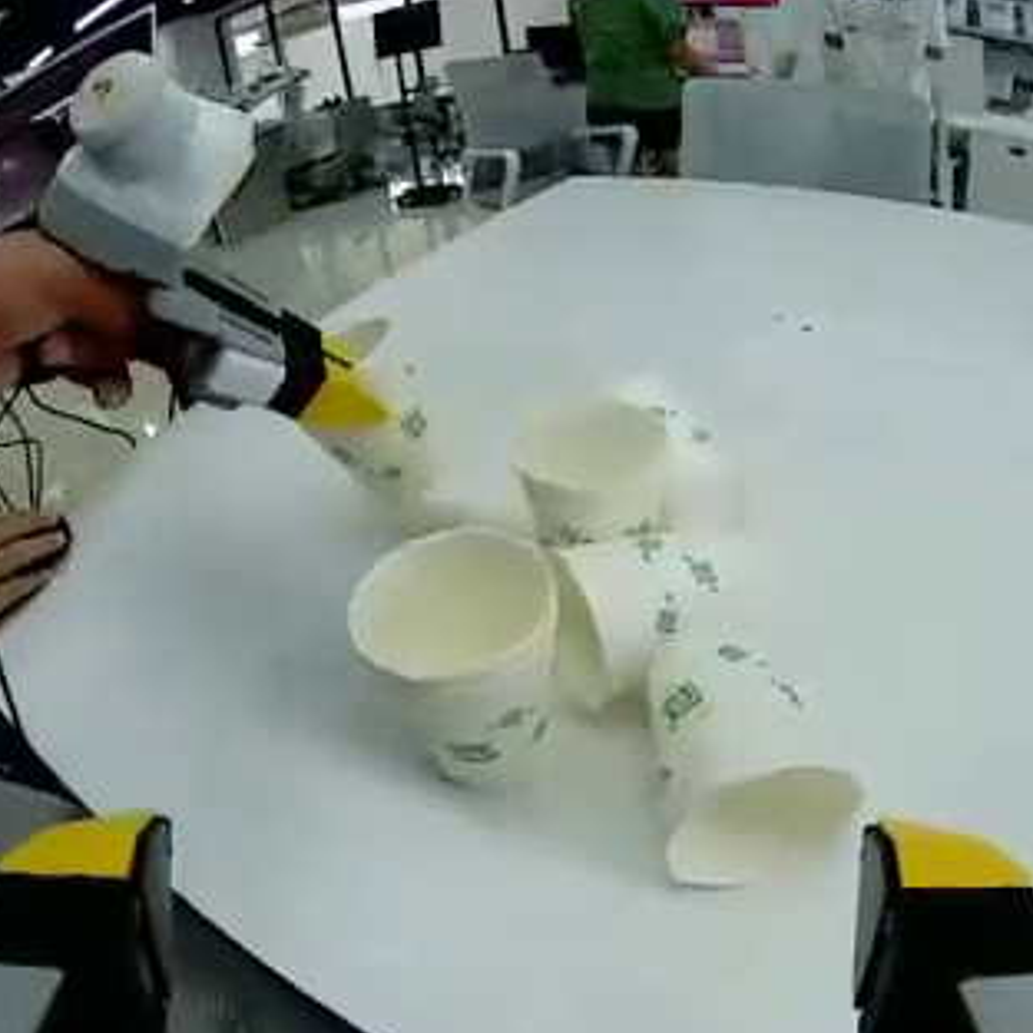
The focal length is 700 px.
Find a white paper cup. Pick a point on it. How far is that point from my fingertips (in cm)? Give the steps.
Where the fingertips would meet: at (568, 766), depth ≈ 12.8 cm
White paper cup: at (451, 617), depth ≈ 25.9 cm
Ahead = object depth − fingertip depth = 25.9 − 12.8 = 13.1 cm
Right of the fingertips ≈ -3.3 cm
Down from the fingertips ≈ -0.4 cm
Distance = √(ahead² + right² + down²) = √(13.1² + (-3.3)² + (-0.4)²) = 13.5 cm
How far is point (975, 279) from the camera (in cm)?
64.9
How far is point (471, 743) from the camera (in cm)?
23.5
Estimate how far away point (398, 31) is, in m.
3.125
